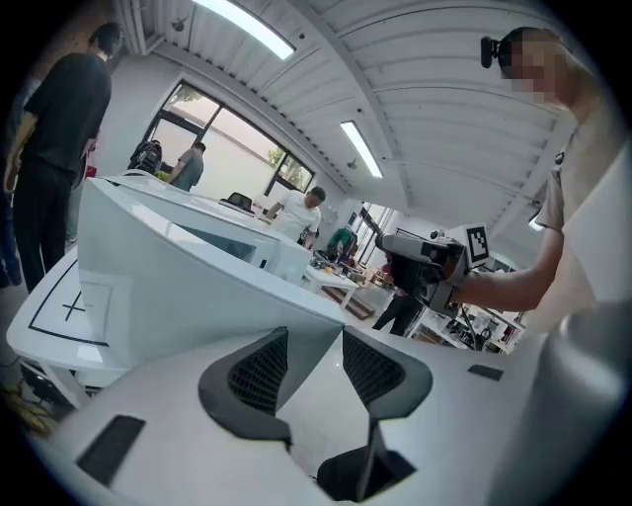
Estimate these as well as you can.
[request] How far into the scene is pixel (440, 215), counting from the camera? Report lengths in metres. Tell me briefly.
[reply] In this image, the depth of pixel (440, 215) is roughly 2.696 metres.
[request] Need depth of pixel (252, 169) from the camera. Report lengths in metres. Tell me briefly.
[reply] The distance between the lens and pixel (252, 169) is 2.766 metres.
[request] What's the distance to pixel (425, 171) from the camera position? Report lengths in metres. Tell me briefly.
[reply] Pixel (425, 171) has a depth from the camera of 1.984 metres.
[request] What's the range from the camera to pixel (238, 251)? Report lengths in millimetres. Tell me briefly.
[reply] The estimated depth of pixel (238, 251) from the camera is 376 millimetres.
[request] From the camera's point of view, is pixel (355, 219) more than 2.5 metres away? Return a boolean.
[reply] true
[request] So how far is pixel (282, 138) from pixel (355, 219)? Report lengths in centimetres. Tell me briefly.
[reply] Pixel (282, 138) and pixel (355, 219) are 317.1 centimetres apart.
